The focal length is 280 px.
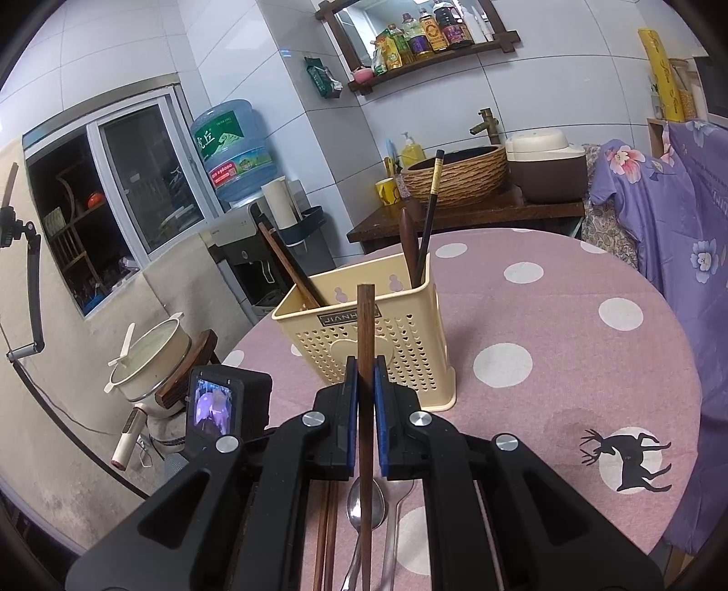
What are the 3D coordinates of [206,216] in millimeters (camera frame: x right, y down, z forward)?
(-693, -338, 1052)

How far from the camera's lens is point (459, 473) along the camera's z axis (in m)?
0.054

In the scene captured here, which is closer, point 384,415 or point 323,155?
point 384,415

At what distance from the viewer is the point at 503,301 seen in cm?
37.8

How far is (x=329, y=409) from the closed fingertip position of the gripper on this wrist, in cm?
4.6

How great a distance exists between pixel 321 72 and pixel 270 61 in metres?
0.207

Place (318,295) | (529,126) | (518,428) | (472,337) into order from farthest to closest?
(529,126) > (472,337) > (318,295) > (518,428)

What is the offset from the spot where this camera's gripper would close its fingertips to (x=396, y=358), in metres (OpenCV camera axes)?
(0.026, 0.020, 0.110)

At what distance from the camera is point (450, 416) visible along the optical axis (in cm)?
26.0

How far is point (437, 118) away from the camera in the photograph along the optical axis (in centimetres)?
99.1

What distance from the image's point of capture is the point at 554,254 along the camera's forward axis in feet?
1.372

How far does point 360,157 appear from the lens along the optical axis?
42.79 inches

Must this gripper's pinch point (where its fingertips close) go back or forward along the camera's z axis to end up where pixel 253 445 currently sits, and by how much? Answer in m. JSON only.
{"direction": "back", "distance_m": 0.061}

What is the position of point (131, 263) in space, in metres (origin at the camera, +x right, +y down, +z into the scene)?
(-0.920, -0.116, 0.813)

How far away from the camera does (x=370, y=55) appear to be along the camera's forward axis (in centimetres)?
91.0

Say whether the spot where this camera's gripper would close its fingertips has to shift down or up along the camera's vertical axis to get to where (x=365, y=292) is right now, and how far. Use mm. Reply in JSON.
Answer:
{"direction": "up", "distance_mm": 37}

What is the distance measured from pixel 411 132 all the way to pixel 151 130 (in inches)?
46.55

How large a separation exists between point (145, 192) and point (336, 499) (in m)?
1.262

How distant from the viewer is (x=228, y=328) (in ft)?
3.609

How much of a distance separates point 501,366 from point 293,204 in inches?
31.53

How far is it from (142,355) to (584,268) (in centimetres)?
105.7

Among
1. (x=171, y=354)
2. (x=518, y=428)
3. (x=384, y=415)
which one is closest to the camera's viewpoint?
(x=384, y=415)

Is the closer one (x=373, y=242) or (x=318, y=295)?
(x=318, y=295)

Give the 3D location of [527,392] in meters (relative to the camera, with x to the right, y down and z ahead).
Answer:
(0.168, 0.103, 0.242)

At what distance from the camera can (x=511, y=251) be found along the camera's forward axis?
19.05 inches

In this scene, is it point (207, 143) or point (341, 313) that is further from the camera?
point (207, 143)

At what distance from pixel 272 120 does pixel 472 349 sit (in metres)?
1.062
